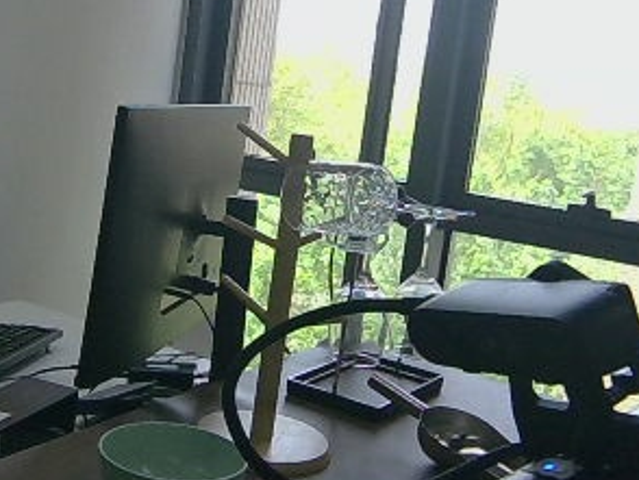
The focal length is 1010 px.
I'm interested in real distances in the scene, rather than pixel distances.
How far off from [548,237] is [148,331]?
1.896m

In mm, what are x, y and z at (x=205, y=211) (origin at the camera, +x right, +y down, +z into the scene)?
(-156, -39, 1378)

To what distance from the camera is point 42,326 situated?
169.0cm

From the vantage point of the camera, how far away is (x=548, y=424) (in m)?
0.381

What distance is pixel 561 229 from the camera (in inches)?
114.90

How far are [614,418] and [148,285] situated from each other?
923mm

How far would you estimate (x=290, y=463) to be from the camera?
1.046m

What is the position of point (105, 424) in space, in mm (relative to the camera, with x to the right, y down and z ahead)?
(-232, 200, 1092)

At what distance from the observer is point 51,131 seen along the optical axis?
2775 mm

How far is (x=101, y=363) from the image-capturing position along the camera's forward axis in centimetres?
113.4

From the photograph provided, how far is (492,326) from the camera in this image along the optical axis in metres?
0.354

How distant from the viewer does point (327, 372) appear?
53.93 inches

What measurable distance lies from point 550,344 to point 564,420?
0.047 metres

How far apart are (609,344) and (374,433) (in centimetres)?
88.4

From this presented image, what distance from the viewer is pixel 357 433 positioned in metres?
1.193

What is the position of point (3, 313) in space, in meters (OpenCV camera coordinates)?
(-0.590, 0.139, 1.853)

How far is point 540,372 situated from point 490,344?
0.019 m
